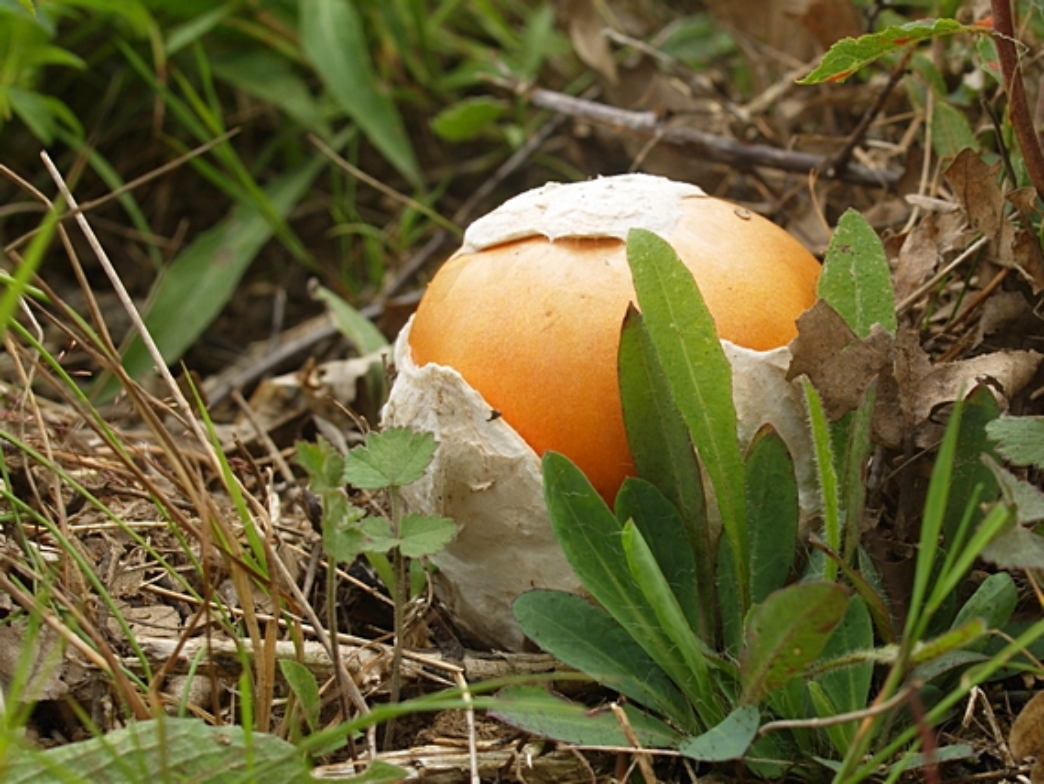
Input: What's the straight distance from the twig @ column 706, row 140 over to the lance-shaped green leaf @ column 693, row 380?
Output: roughly 15cm
Input: Measure the plant stem @ column 398, row 612 for me, longest side.
Output: around 4cm
Input: How far back from the lens is the lance-shaped green leaf @ column 693, row 380?
Output: Roughly 30cm.
Input: Quick one: is the amanita caesarea mushroom @ column 561, row 365 under 4cm wide?
Output: no
Input: Check which of the amanita caesarea mushroom @ column 561, row 365 and the twig @ column 706, row 140 is farther from the camera.
Output: The twig is the farther one.
Input: Please give distance of the plant stem @ column 398, row 612 from the amanita caesarea mushroom @ column 561, row 365.
Output: Best guess: 5cm.
